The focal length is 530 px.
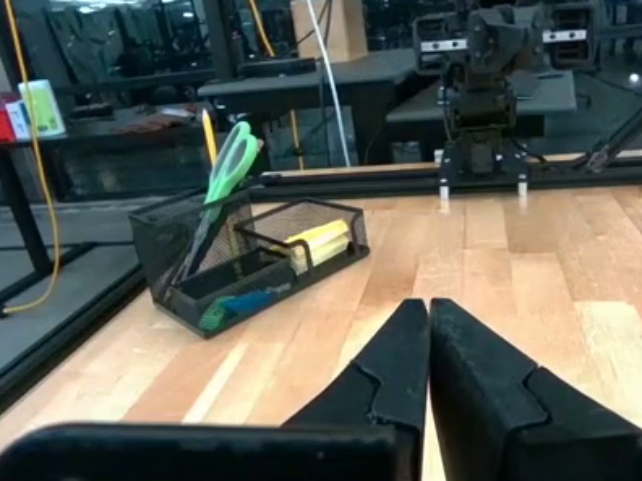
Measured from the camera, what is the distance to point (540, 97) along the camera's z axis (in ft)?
3.150

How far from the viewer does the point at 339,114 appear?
108.5cm

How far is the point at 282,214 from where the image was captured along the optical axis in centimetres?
62.2

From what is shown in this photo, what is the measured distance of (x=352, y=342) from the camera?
430 mm

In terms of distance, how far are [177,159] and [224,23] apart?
2.709 m

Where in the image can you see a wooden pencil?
(208, 135)

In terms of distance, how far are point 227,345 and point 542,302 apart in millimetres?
271

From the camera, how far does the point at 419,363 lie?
2.90 inches

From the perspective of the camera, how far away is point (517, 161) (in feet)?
2.308

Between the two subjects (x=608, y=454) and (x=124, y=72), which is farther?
(x=124, y=72)

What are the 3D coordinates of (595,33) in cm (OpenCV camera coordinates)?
(28.6, -21.7, 51.3)

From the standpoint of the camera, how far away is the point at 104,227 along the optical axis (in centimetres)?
354.1

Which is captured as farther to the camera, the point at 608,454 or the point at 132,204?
the point at 132,204

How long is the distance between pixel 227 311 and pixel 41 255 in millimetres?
2820

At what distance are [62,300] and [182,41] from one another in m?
1.838

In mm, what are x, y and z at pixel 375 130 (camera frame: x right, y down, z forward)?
(114, -228, 1078)

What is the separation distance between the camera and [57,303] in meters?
2.589

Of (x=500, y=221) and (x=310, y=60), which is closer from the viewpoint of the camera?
(x=500, y=221)
